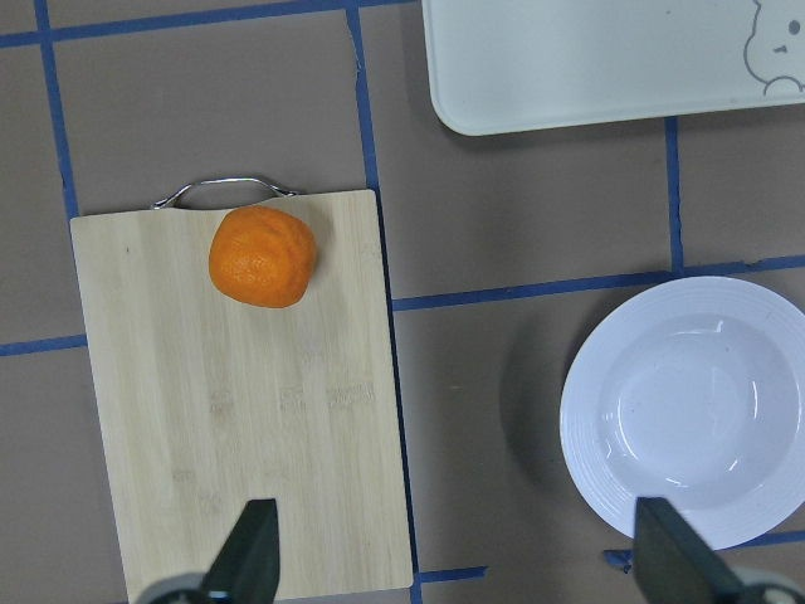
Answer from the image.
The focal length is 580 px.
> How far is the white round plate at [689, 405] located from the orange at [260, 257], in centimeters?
36.4 cm
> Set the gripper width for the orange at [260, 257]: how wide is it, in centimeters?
7.1 cm
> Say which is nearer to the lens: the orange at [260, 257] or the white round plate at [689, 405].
the orange
